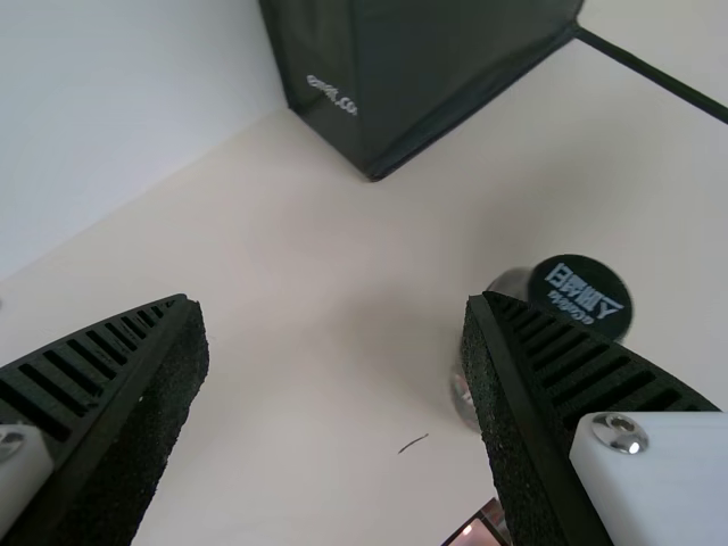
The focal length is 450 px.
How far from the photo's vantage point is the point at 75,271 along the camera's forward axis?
370 mm

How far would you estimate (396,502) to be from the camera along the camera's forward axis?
0.281 metres

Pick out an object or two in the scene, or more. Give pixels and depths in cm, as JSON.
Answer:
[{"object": "bottle", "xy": [581, 294], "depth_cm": 16.2}]

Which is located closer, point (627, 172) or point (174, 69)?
point (174, 69)

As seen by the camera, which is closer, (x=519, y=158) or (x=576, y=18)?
(x=519, y=158)

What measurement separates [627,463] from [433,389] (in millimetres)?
256

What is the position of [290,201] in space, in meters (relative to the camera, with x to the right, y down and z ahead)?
(-0.064, -0.056, 0.388)

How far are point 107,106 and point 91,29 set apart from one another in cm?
5.7

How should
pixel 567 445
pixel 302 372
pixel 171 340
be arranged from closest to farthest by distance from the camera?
pixel 567 445, pixel 171 340, pixel 302 372

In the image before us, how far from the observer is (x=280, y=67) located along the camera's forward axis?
1.274 ft

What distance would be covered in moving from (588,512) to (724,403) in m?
0.318

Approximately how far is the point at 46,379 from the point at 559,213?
0.365m

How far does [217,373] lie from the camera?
12.78 inches

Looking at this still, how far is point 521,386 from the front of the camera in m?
0.085

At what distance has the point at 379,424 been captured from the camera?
0.302 metres

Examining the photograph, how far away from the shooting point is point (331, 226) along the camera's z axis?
374 millimetres

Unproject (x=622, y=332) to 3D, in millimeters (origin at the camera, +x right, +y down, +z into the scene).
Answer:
(91, 24, 156)

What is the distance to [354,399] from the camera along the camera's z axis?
311mm
